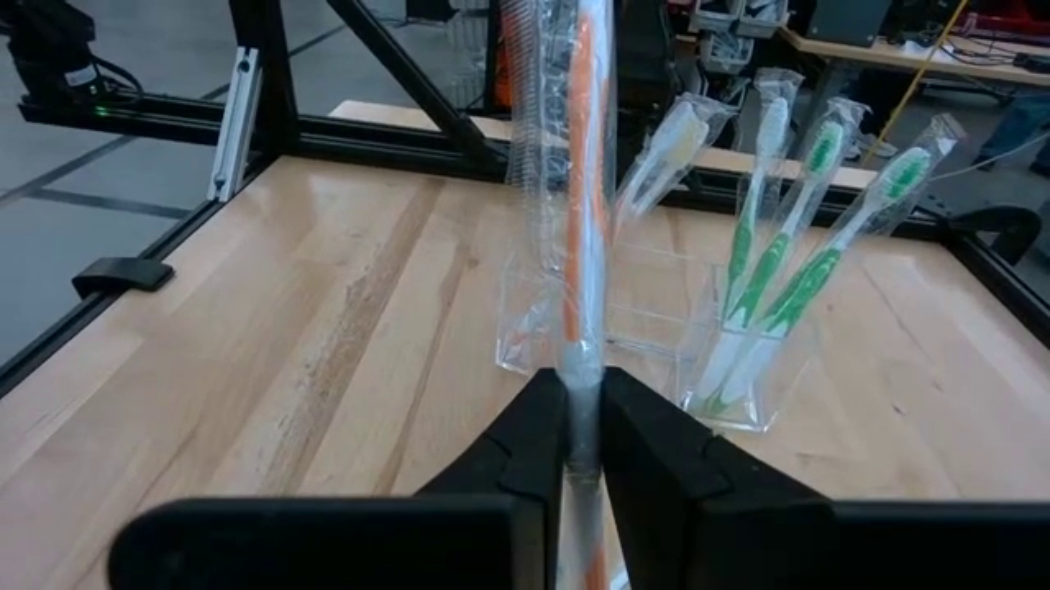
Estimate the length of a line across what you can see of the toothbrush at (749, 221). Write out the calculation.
True size: about 12.6 cm
Endpoints: (726, 316), (780, 98)
Size in pixels = sqrt((780 - 726)^2 + (316 - 98)^2) = 225 px
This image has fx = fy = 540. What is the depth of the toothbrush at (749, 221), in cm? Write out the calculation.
Distance from the camera = focal length * true size / size in pixels = 540 * 12.6 / 225 = 30.2 cm
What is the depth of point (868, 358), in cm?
39.7
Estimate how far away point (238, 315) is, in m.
0.367
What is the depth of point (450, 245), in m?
0.461
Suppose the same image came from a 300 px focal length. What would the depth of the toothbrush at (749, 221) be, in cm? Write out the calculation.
Distance from the camera = focal length * true size / size in pixels = 300 * 12.6 / 225 = 16.8 cm
